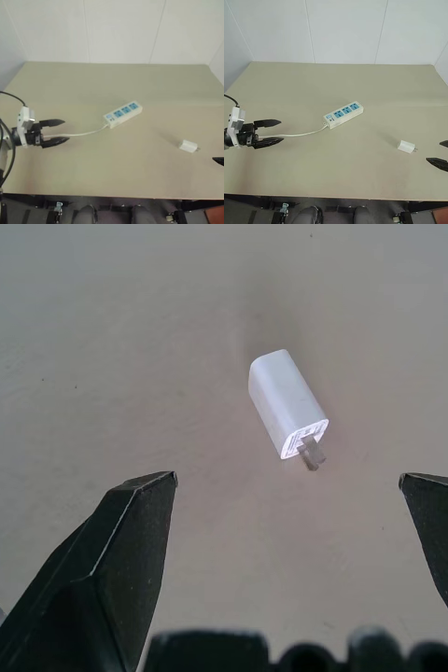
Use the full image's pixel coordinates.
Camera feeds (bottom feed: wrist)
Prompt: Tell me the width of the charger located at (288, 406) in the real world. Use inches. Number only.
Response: 1.3

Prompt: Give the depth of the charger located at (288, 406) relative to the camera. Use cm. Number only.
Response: 19.6

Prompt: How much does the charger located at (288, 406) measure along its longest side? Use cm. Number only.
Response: 6.9

